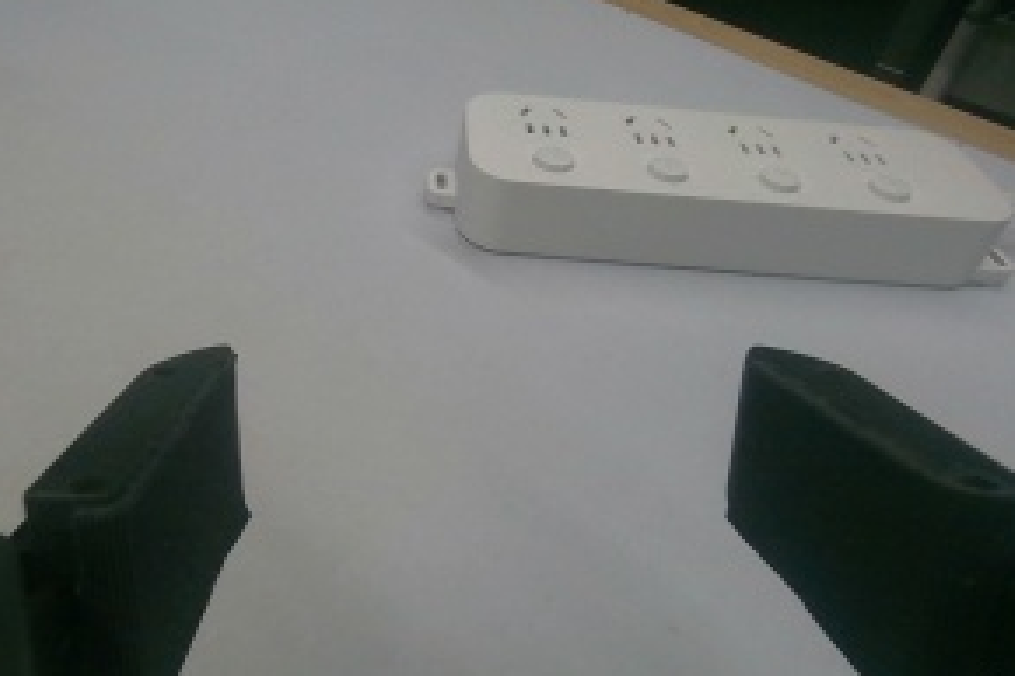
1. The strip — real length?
approximately 19.8 centimetres
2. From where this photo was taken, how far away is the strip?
approximately 26.5 centimetres
